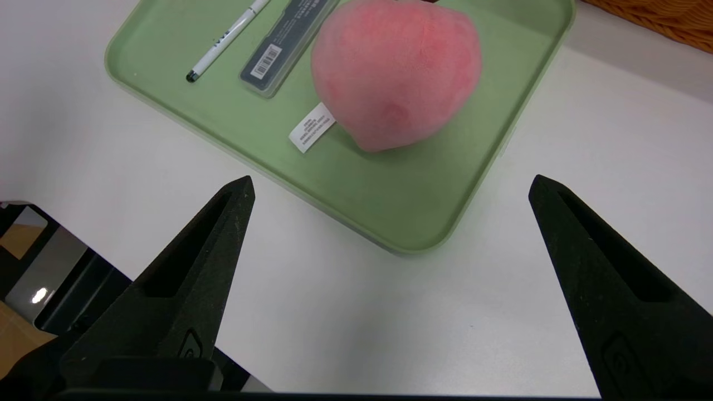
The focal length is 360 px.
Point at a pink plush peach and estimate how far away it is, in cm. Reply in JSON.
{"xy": [397, 65], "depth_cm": 23.3}
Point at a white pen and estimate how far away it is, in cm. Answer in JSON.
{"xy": [231, 34], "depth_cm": 34.7}
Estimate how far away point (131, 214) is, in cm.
33.1
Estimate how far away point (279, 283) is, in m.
0.298
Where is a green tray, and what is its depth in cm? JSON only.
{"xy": [397, 192], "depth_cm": 29.7}
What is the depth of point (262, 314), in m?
0.295
